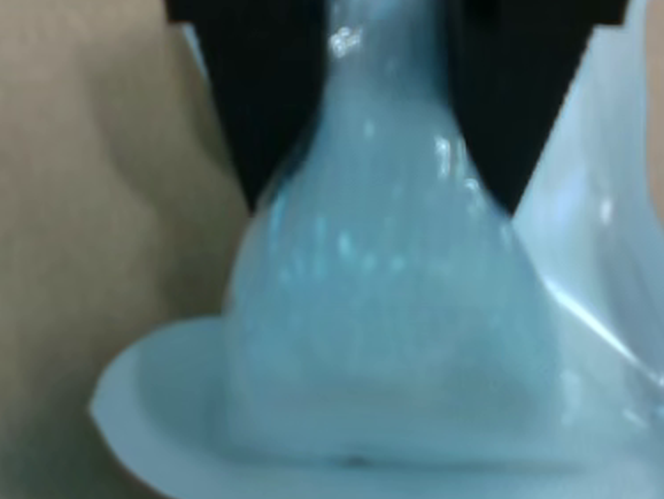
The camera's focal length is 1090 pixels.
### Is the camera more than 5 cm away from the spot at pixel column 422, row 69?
yes

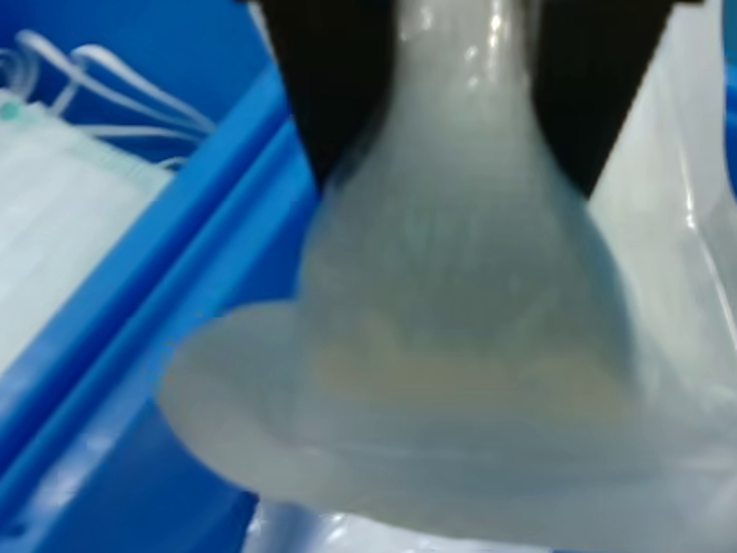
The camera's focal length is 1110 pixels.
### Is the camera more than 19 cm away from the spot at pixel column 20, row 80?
yes

